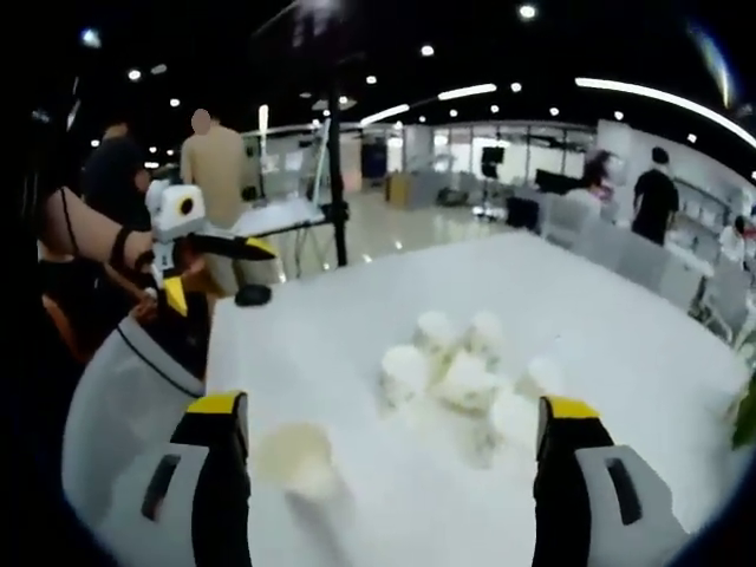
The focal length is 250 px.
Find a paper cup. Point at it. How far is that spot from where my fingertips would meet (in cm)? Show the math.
Where the fingertips would meet: pixel (412, 391), depth ~ 12.8 cm
Paper cup: pixel (405, 371), depth ~ 24.8 cm
Ahead = object depth - fingertip depth = 24.8 - 12.8 = 12.0 cm
Right of the fingertips ~ 0.3 cm
Down from the fingertips ~ 3.0 cm
Straight-line distance = sqrt(ahead**2 + right**2 + down**2) = sqrt(12.0**2 + 0.3**2 + 3.0**2) = 12.4 cm
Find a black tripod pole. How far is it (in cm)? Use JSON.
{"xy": [334, 132], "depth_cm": 59.5}
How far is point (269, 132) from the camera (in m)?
4.32
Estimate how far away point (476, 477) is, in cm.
20.2
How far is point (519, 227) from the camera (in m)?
4.02
